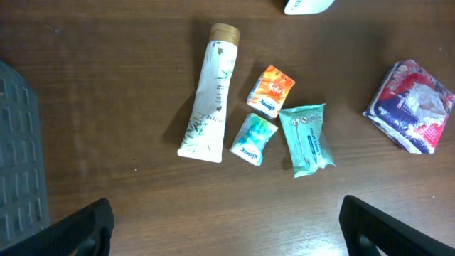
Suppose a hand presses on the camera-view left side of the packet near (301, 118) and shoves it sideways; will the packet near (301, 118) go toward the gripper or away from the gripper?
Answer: Away from the gripper.
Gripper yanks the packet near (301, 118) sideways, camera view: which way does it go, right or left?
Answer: Left.
